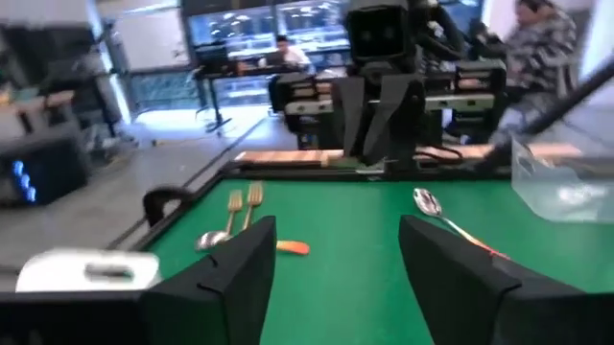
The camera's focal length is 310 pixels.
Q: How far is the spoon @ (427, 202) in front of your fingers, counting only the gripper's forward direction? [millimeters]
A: 336
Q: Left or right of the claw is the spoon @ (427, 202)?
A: right
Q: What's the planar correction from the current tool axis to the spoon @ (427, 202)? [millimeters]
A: right: 168, down: 145
